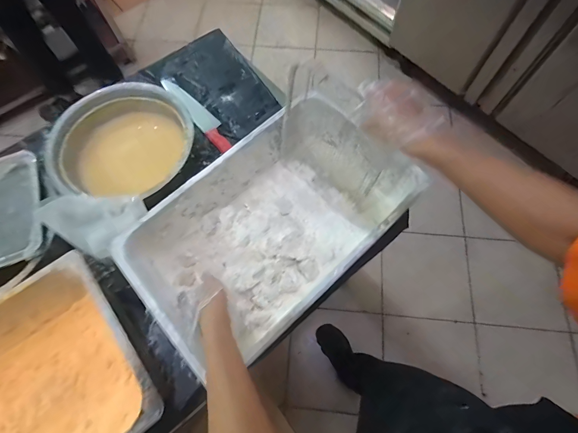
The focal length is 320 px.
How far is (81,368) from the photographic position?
624mm

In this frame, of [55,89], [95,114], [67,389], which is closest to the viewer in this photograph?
[67,389]

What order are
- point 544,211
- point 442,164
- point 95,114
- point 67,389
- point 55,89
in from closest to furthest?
point 544,211, point 442,164, point 67,389, point 95,114, point 55,89

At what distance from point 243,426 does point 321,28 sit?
241.7 centimetres

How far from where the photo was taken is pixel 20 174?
0.662 metres

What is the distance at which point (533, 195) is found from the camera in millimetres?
360

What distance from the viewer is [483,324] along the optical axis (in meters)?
1.394

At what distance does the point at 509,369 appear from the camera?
4.336 ft

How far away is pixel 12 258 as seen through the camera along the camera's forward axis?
588mm

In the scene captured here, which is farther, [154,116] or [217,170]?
[154,116]

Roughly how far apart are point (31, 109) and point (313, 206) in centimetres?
207.7

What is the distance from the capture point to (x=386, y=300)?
1.449 meters

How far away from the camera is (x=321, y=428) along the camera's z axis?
1252mm

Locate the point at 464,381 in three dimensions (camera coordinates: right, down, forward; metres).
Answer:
(0.730, 0.684, 1.331)

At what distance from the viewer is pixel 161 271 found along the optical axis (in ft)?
2.223

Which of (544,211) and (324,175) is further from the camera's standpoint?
(324,175)

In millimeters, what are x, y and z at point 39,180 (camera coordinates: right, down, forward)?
(-495, -70, 635)

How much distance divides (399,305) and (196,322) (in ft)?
3.908

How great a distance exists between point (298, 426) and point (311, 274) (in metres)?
0.909

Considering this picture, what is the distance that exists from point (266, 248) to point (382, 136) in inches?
13.80

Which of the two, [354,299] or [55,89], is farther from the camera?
[55,89]

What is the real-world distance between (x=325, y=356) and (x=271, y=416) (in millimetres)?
367

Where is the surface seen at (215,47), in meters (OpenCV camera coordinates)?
(-0.214, -0.488, 0.925)
